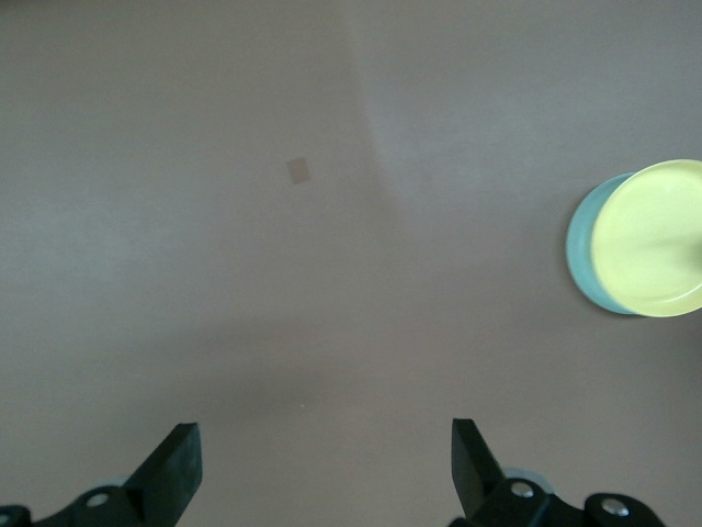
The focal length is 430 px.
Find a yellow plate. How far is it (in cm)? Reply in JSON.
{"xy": [647, 233], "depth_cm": 53.2}
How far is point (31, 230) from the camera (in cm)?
54.6
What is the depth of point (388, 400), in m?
0.559
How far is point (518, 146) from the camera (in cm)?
53.0
